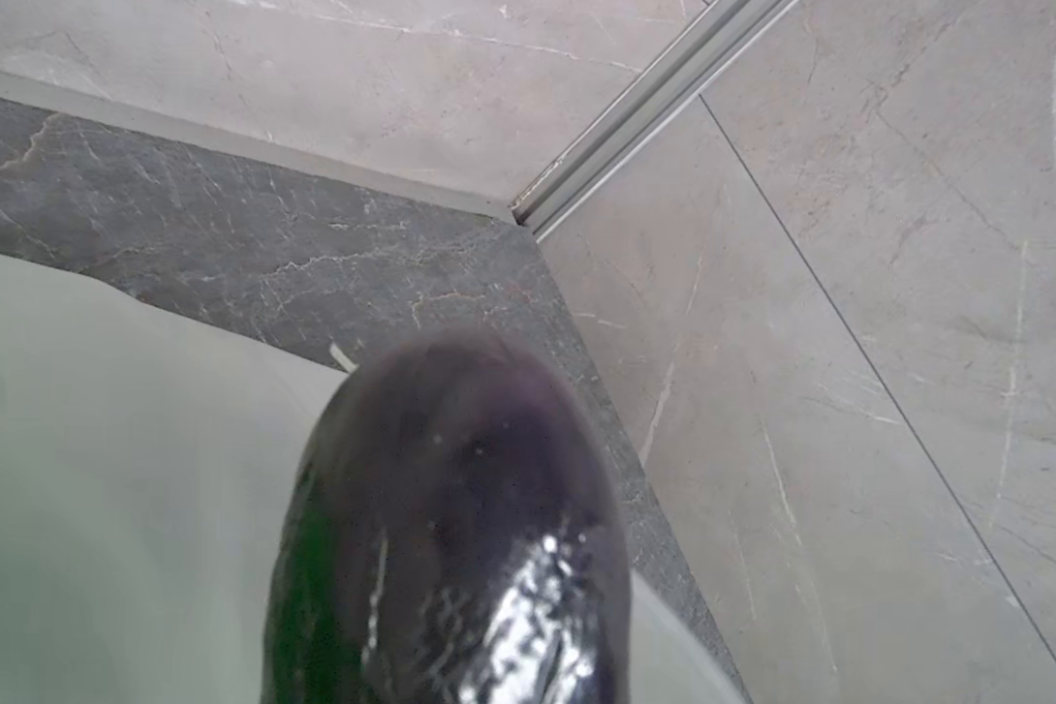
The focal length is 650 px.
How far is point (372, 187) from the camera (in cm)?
51.3
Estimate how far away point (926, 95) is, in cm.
47.5
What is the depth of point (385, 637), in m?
0.066
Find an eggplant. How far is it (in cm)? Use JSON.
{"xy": [450, 630], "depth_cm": 6.6}
